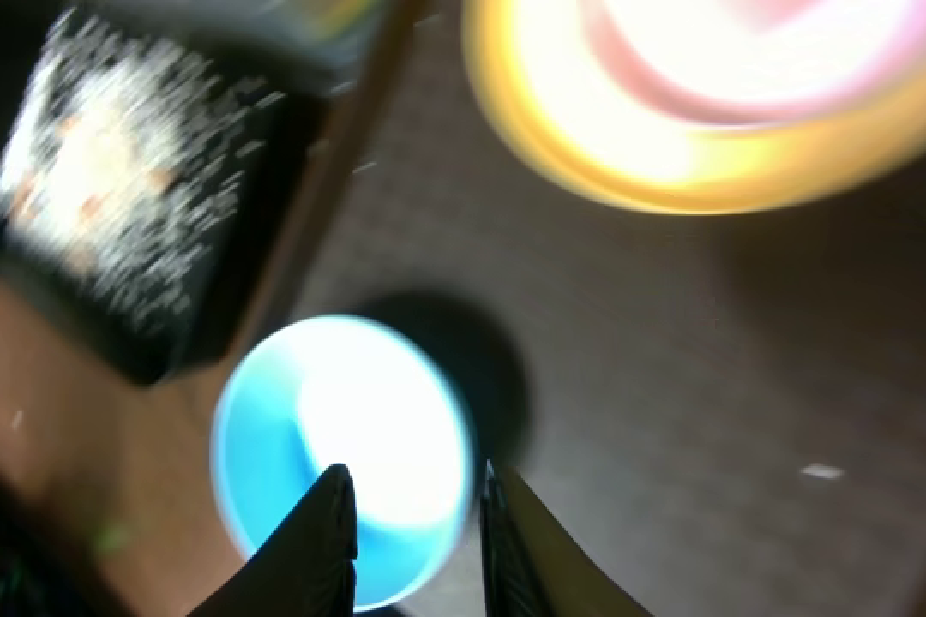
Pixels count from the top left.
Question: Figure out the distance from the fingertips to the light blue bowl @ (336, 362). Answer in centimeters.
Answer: About 18 centimeters

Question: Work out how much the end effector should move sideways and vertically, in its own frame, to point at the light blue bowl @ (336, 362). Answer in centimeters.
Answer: Left 4 centimeters, down 7 centimeters

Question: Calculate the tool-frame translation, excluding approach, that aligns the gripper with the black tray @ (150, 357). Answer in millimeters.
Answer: Left 156 millimeters, down 95 millimeters

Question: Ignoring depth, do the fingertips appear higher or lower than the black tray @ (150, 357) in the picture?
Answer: Lower

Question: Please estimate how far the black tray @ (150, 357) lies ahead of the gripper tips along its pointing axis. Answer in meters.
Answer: About 0.22 meters

